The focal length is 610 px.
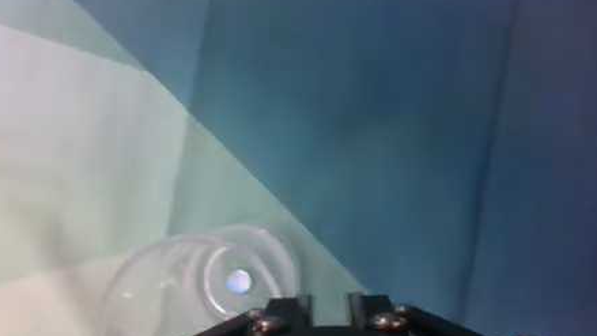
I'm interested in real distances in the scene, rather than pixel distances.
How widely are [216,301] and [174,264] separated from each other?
0.037 metres

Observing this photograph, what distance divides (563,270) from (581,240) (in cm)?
2.3

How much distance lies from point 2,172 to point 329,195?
0.728 ft

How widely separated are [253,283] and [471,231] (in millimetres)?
148

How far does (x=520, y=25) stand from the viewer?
396mm

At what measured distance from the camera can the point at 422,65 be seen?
0.402 meters

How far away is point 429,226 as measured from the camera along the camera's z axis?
1.325 feet

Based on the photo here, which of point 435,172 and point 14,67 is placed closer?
point 435,172

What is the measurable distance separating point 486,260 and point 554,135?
9.4 centimetres

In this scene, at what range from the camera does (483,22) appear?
398 mm

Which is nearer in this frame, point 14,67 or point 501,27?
point 501,27

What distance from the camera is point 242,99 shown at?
41.4 centimetres

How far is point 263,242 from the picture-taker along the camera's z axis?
0.413m

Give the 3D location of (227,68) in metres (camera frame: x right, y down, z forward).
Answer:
(-0.048, -0.067, 0.415)

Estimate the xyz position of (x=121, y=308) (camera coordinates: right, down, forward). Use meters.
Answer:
(-0.117, 0.092, 0.424)

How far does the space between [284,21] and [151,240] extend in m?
0.172

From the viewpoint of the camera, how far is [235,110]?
415 mm

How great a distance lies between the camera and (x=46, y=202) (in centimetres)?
42.9

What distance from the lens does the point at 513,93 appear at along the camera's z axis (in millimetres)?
397

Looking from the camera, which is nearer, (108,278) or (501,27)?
(501,27)

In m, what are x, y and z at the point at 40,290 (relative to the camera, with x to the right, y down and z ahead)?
(-0.172, 0.081, 0.430)
